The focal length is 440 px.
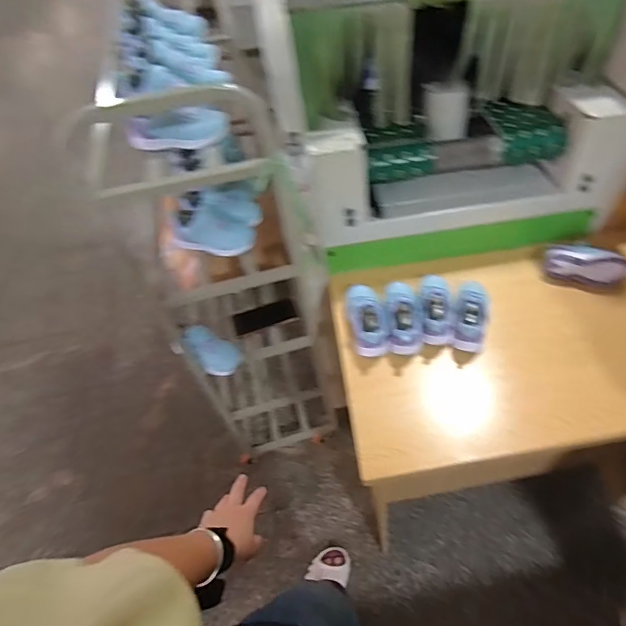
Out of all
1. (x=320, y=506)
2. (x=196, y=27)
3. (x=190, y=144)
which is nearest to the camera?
(x=190, y=144)

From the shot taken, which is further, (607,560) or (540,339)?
(607,560)

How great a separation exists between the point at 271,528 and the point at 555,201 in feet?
4.118

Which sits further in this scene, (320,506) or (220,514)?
(320,506)

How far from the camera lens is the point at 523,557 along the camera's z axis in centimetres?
126.1

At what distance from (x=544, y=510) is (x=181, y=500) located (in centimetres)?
122.8

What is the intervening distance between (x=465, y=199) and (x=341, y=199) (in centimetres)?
30.3

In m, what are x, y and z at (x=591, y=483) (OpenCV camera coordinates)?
(0.855, 0.527, 1.248)

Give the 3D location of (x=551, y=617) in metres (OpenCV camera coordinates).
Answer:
(0.664, 0.850, 1.136)

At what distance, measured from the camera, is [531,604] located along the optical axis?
1.150m

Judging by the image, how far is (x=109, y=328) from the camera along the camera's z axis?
2.075 m

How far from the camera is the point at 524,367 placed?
29.91 inches

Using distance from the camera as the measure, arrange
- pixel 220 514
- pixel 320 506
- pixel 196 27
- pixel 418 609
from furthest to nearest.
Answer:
pixel 320 506 → pixel 418 609 → pixel 196 27 → pixel 220 514

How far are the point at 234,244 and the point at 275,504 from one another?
3.060ft

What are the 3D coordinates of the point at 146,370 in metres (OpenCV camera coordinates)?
(-0.685, 0.244, 1.944)

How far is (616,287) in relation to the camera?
2.896 feet

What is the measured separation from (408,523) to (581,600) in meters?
0.525

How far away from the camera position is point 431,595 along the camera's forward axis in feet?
4.002

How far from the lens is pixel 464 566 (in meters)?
1.248

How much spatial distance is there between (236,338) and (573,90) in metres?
0.928

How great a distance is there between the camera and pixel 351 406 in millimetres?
797

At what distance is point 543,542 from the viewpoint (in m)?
1.251

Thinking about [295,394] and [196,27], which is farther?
[295,394]
